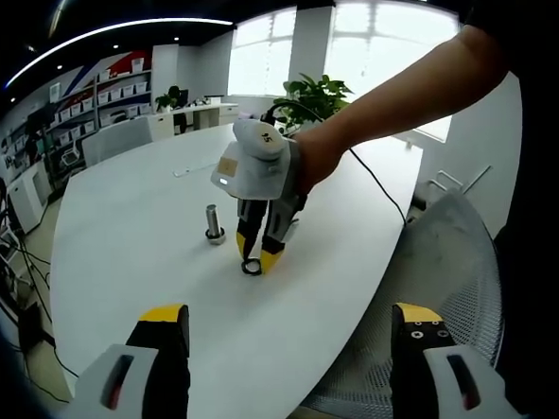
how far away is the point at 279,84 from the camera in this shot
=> 287.8 centimeters
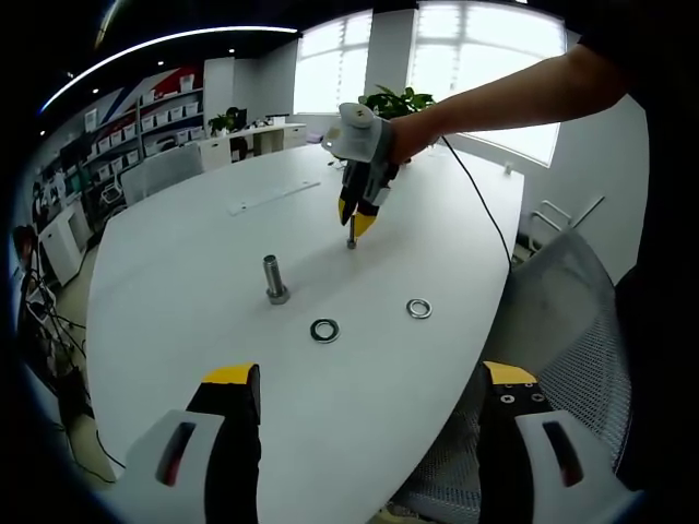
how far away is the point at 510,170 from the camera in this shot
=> 136.2 centimeters
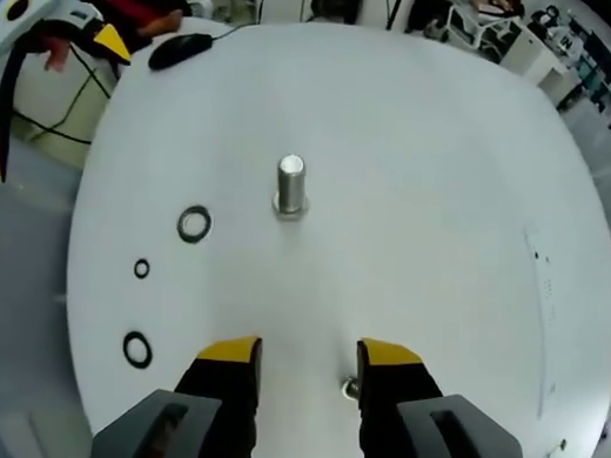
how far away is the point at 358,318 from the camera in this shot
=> 19.3 centimeters
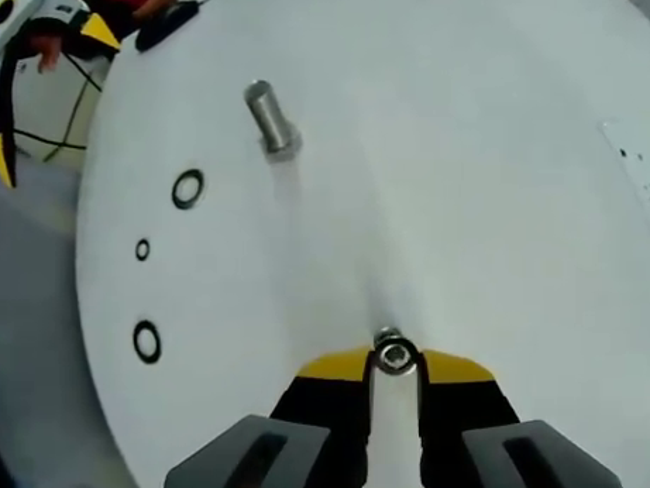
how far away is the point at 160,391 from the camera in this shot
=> 19.4 centimeters
